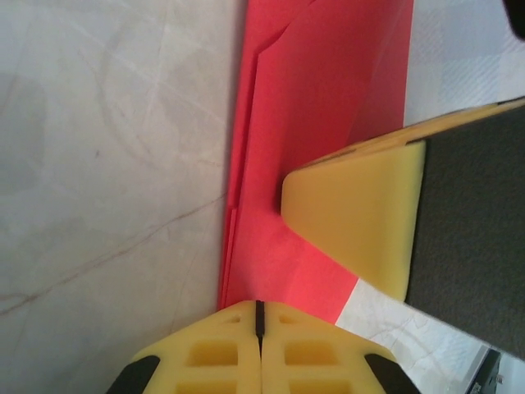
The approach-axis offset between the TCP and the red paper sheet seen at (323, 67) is 3.8 centimetres.
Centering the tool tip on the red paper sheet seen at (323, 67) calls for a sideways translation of 2.0 centimetres to the right.
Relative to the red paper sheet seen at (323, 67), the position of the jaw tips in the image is lower.
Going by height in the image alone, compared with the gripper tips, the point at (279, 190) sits higher.
